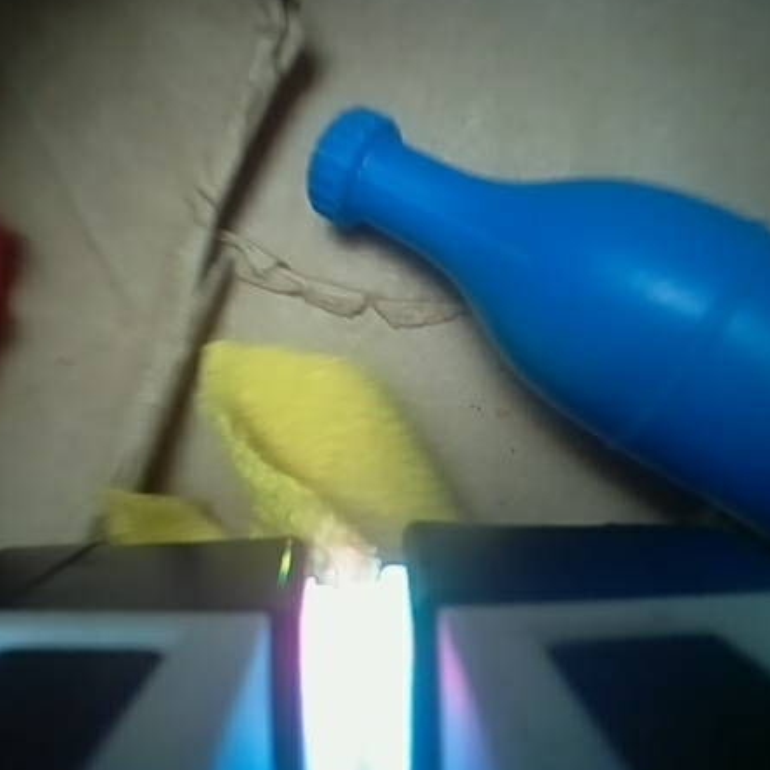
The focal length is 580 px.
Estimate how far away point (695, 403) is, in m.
0.060
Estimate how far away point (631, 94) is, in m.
0.094
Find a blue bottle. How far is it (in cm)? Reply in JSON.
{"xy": [741, 364], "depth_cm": 5.6}
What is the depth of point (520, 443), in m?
0.091
